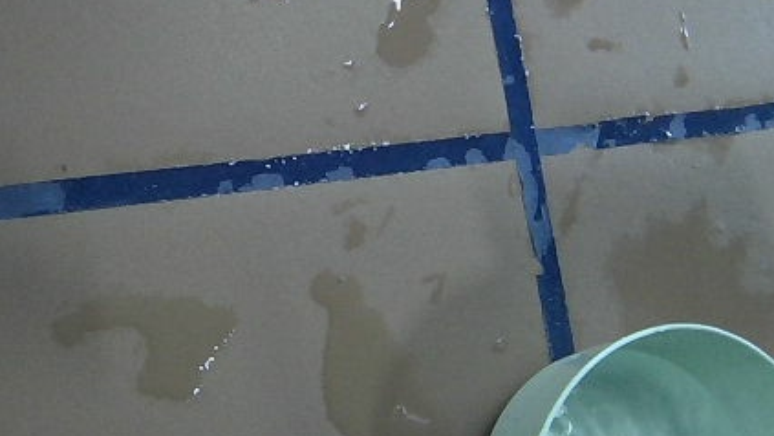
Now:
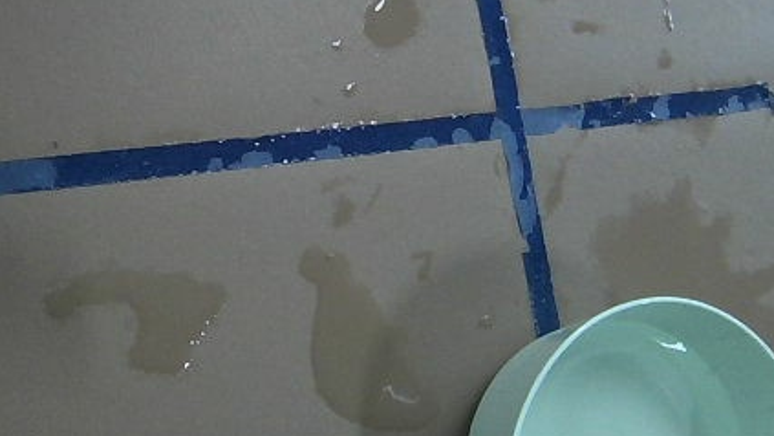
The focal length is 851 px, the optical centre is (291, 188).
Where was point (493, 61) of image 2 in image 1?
[506, 80]
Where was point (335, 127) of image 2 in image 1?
[347, 148]
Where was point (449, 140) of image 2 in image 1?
[462, 160]
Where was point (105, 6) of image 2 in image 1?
[114, 26]
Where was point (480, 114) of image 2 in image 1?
[494, 134]
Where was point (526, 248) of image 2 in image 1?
[540, 270]
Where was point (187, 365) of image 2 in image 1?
[196, 391]
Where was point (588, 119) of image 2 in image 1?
[603, 139]
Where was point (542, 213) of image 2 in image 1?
[556, 234]
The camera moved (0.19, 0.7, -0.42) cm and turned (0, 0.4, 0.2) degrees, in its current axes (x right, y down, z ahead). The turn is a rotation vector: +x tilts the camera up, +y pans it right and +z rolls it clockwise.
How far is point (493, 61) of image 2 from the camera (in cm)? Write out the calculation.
In image 1: (506, 80)
Lens distortion: small
Without the rotation = (506, 80) rotated by (0, -0.4, -0.2) degrees = (499, 79)
Shift in y = 79 - 61 = 18 px
Pixels from centre = 79 - 188 = -109 px
Depth = (focal length * move down - pixels from centre * move ahead) / shift = (851 * 0.7 - (-109) * (-0.42)) / 18 = (595.7 - 45.78) / 18 = 549.92 / 18 = 30.6 cm
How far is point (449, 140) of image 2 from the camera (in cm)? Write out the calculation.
In image 1: (462, 160)
Lens distortion: small
Without the rotation = (462, 160) rotated by (0, -0.4, -0.2) degrees = (456, 159)
Shift in y = 159 - 140 = 19 px
Pixels from centre = 159 - 188 = -29 px
Depth = (focal length * move down - pixels from centre * move ahead) / shift = (851 * 0.7 - (-29) * (-0.42)) / 19 = (595.7 - 12.18) / 19 = 583.52 / 19 = 30.7 cm
